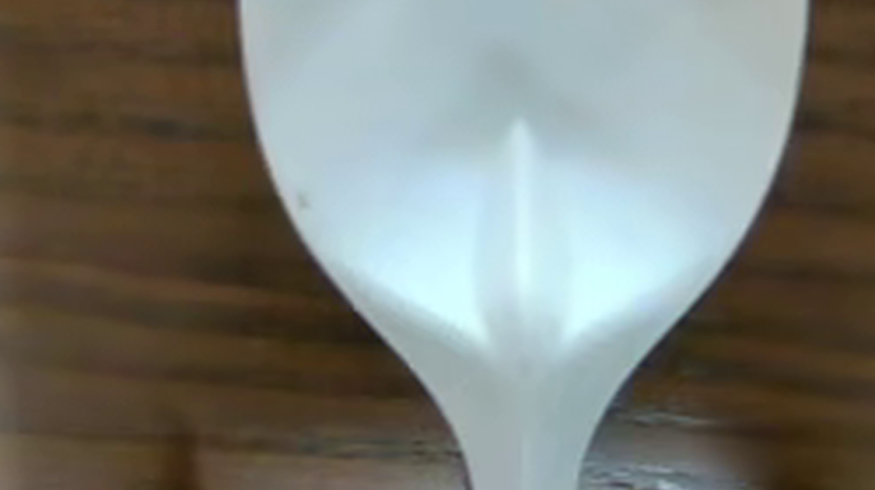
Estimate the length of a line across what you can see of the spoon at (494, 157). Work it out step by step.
Physical size ≈ 3.7 cm
Edge pixels: (267, 157), (778, 157)
Size in pixels = 778 − 267 = 511 px
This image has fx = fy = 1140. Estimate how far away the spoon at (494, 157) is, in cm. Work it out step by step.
Depth = focal length × physical size / size in pixels = 1140 × 3.7 / 511 = 8.3 cm
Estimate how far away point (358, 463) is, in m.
0.10
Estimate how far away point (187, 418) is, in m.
0.10
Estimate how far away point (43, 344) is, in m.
0.10
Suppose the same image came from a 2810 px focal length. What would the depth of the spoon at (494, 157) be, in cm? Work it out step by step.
Depth = focal length × physical size / size in pixels = 2810 × 3.7 / 511 = 20.3 cm
